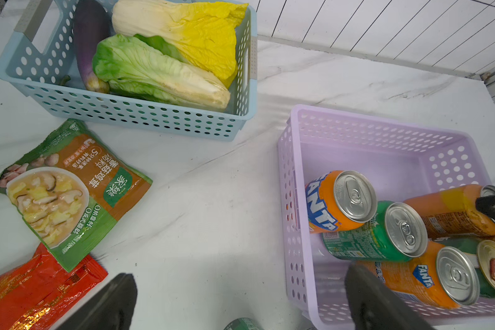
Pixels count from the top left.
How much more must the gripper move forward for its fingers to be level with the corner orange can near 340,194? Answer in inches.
4.9 in ahead.
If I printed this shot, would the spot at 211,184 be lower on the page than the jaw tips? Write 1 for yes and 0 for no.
0.
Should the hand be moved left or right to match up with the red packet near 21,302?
Left, I think.
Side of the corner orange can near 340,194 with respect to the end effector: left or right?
I'm going with right.
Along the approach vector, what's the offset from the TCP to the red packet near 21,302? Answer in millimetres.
66 mm or so.
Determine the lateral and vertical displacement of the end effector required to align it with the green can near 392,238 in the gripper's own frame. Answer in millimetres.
You'd move 172 mm right and 81 mm down.
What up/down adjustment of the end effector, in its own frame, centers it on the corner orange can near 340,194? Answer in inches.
Move 1.8 in down.
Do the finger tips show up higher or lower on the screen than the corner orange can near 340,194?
The finger tips are lower in the photo.
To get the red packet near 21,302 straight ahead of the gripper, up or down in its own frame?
You'd move down.
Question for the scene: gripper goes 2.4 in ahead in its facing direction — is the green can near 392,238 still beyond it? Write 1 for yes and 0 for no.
1
